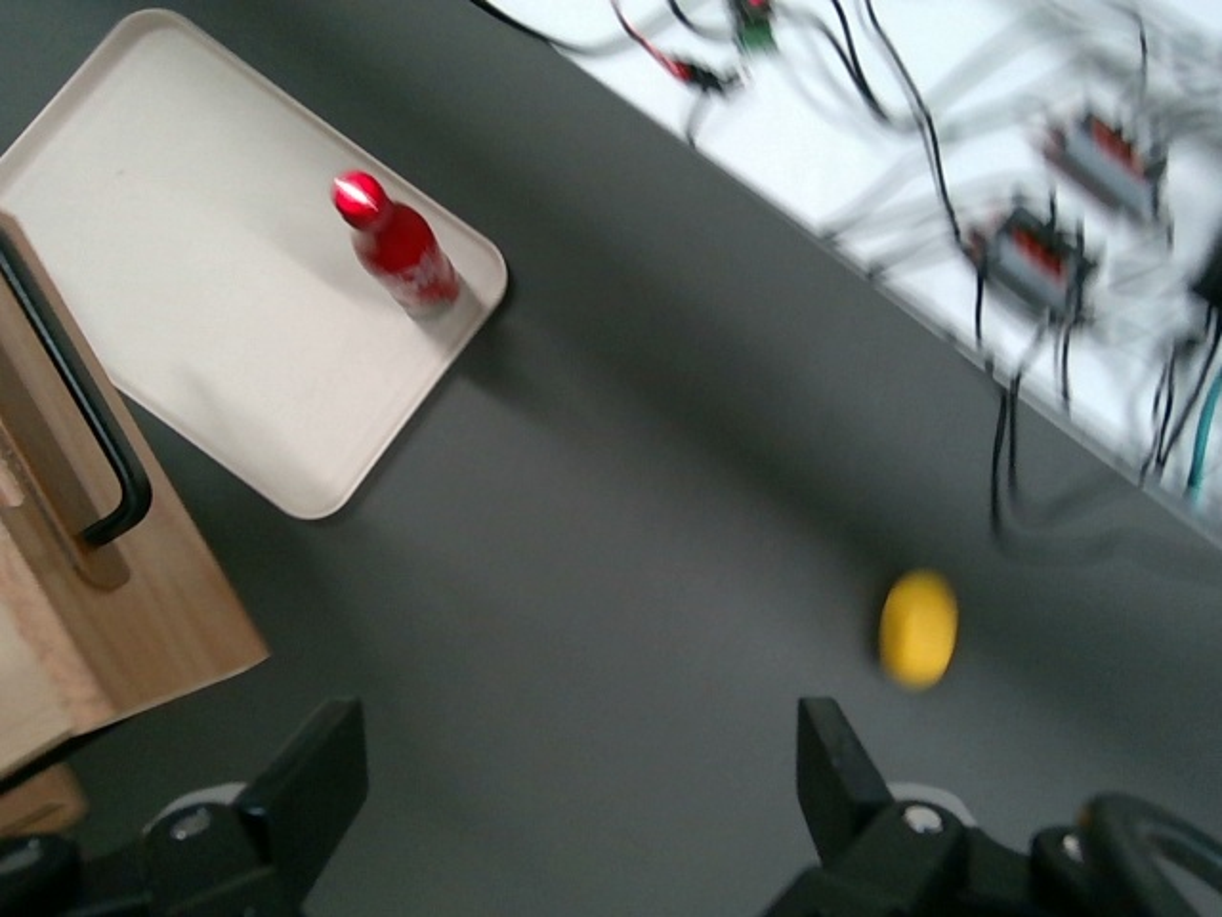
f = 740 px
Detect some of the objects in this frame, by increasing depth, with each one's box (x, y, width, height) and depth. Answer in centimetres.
- wooden box: [0, 214, 267, 564], 28.2 cm
- red bottle: [332, 172, 128, 145], 46.4 cm
- yellow oval object: [878, 569, 81, 121], 56.2 cm
- white tray: [0, 10, 508, 508], 59.8 cm

